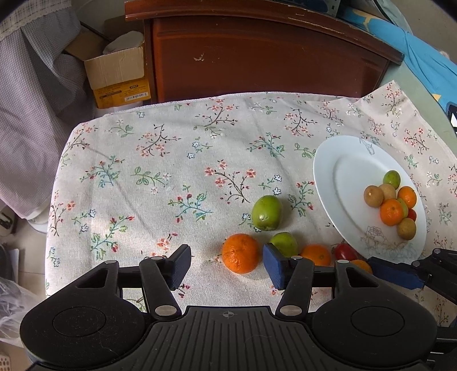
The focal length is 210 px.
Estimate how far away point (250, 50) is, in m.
0.251
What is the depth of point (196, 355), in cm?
4.3
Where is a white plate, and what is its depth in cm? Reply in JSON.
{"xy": [348, 164], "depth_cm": 25.9}
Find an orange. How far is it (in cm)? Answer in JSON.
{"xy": [240, 252], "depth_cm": 16.2}
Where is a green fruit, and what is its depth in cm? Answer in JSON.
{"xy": [267, 210], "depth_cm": 18.3}
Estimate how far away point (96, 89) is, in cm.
33.4
